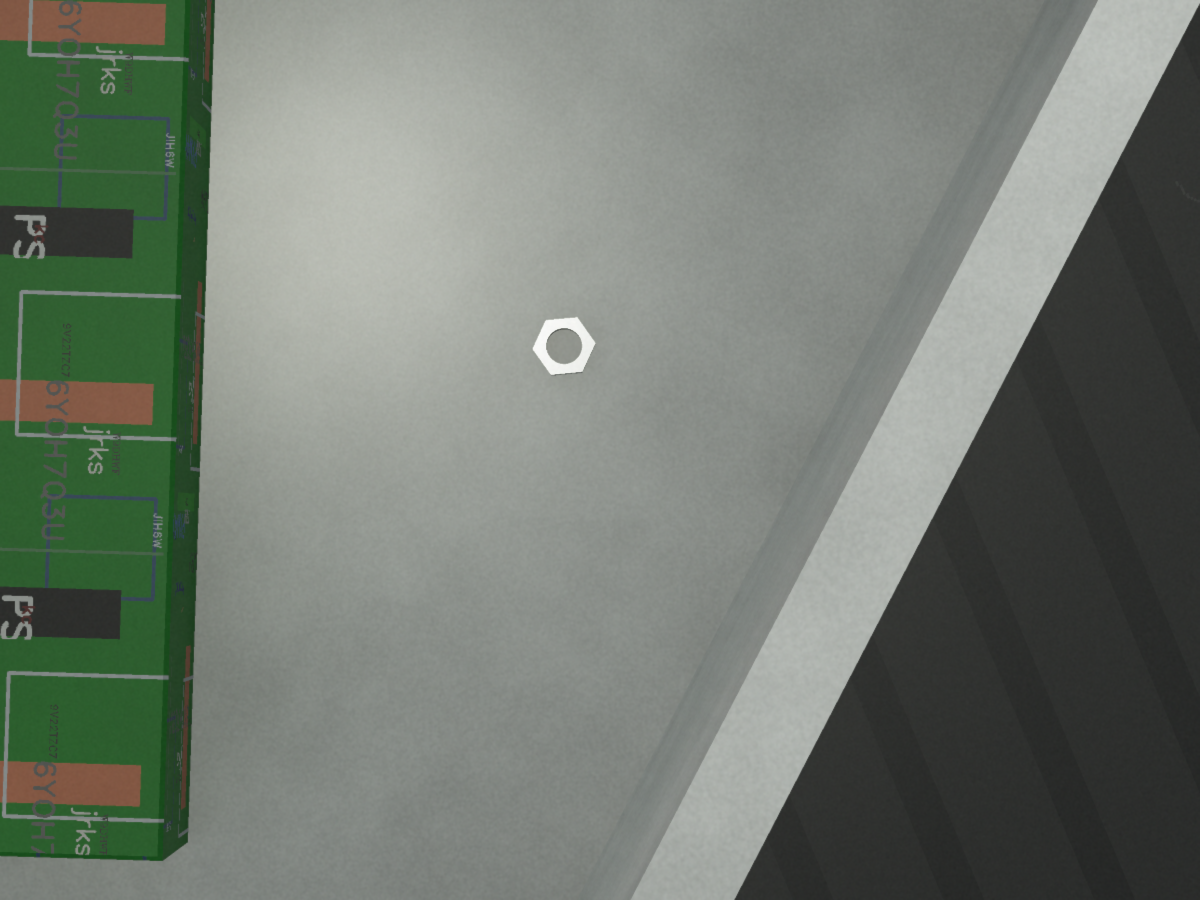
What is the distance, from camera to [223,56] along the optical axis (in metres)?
0.675

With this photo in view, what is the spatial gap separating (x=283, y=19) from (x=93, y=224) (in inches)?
2.49

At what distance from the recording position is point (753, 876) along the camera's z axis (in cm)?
67.5

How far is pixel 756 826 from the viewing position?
50.6 cm

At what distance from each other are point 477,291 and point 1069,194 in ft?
0.615

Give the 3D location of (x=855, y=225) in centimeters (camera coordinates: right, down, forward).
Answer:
(4.6, -4.0, 67.4)

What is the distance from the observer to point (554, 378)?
0.674m

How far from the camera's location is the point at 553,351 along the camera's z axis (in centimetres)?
67.4

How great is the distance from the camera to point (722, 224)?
0.675 m

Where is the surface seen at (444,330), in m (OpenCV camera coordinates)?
(-0.028, -0.021, 0.674)

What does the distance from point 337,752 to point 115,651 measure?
5.6 centimetres

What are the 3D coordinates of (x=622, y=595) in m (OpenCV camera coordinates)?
(0.004, 0.026, 0.673)

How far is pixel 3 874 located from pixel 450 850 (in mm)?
80

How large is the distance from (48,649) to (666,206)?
0.446ft

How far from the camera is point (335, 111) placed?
26.58 inches

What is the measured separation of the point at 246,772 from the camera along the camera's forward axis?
2.207 ft

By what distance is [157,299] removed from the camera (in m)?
0.634

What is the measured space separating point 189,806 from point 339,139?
4.79 inches
